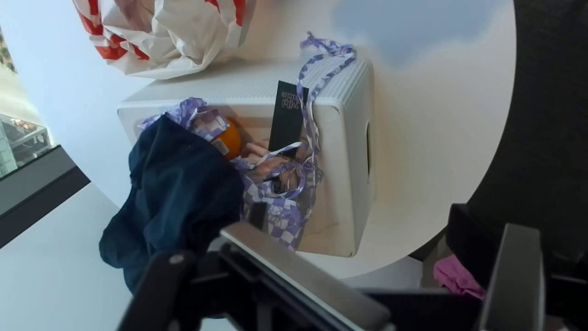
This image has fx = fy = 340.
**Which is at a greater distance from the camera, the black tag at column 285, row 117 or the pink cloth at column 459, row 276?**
pink cloth

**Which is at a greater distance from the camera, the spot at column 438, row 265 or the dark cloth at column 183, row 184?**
spot at column 438, row 265

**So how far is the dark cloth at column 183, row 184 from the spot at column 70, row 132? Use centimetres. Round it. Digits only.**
62

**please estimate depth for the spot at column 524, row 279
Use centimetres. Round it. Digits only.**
9

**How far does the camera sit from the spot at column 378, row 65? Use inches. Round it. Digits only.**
20

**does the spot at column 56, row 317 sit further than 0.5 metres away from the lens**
yes

